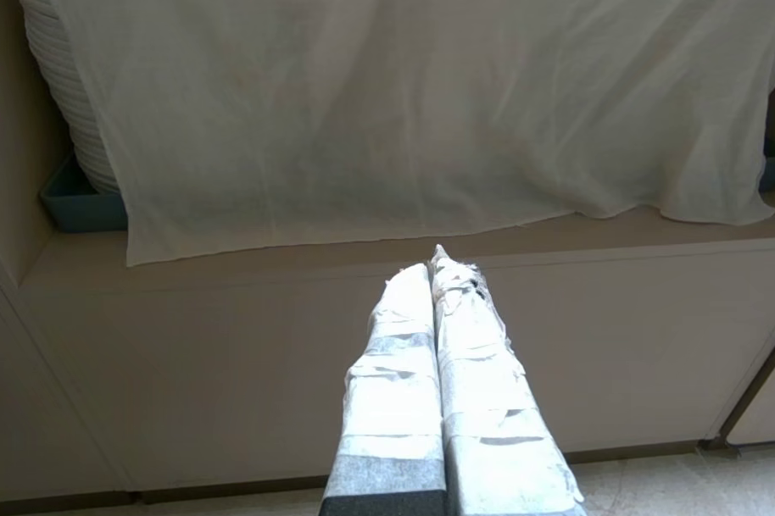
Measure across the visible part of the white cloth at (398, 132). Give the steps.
Real span ≈ 62.0 cm
Opposite edges: (102, 132), (763, 132)
Apparent span = 763 - 102 = 661 px
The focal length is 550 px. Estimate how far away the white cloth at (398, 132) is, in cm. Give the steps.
Depth = focal length × real span / apparent span = 550 × 62.0 / 661 = 51.6 cm
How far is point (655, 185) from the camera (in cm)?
55.5
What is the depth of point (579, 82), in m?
0.505
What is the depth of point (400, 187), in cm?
53.5
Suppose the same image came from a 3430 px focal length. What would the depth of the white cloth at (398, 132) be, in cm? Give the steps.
Depth = focal length × real span / apparent span = 3430 × 62.0 / 661 = 321.7 cm
